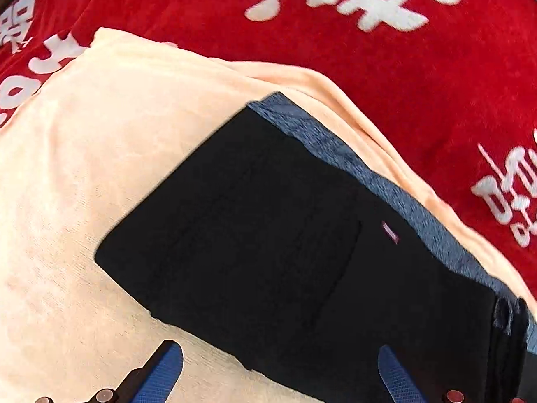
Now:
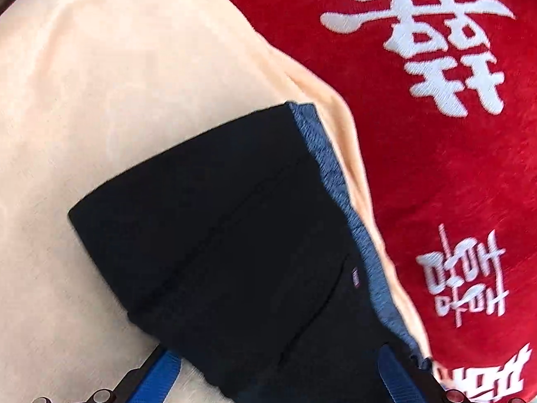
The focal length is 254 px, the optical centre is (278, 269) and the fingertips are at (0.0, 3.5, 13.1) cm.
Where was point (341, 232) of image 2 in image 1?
[351, 192]
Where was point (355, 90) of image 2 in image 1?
[319, 57]
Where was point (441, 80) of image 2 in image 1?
[379, 2]
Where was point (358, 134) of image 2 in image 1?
[346, 94]
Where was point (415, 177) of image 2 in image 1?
[426, 107]
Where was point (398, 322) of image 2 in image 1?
[471, 267]
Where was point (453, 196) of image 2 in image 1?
[471, 109]
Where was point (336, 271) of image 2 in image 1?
[352, 230]
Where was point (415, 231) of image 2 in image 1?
[456, 163]
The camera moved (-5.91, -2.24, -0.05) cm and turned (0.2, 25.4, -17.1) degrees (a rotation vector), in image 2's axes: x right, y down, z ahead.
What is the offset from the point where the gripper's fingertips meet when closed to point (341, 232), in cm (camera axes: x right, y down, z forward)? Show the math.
Same point in image 1: (351, 192)
Lens distortion: small
With the camera's turn undone = (351, 192) rotated by (-0.2, -25.4, 17.1) degrees = (256, 204)
Parallax in x = 256 − 341 = -85 px
Pixels from centre = 256 − 278 = -22 px
Depth = (focal length × move right − pixels from centre × move ahead) ÷ parallax = (254 × (-5.91) − (-22) × (-0.05)) ÷ (-85) = (-1501.14 − 1.1) ÷ (-85) = -1502.24 ÷ (-85) = 17.7 cm
Right of the camera = (x − centre x) × depth ÷ focal length = (341 − 278) × 17.7 ÷ 254 = 4.4 cm
Down from the camera = (y − centre y) × depth ÷ focal length = (232 − 269) × 17.7 ÷ 254 = -2.6 cm
Offset = (right, down, depth) − fingertips = (4.4, -2.6, 17.7) − (0.0, 3.5, 13.1) = (4.4, -6.1, 4.6) cm
Would closing now pinch that exact spot? no
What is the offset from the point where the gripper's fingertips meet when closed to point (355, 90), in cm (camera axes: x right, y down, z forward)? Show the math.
Same point in image 1: (319, 57)
Lens distortion: too large to triangulate
Estimated depth ≈ 19.5 cm
Right of the camera ≈ 7.6 cm
Down from the camera ≈ -17.6 cm
Offset = (right, down, depth) − fingertips = (7.6, -17.6, 19.5) − (0.0, 3.5, 13.1) = (7.6, -21.1, 6.4) cm
Would closing now pinch that exact spot? no
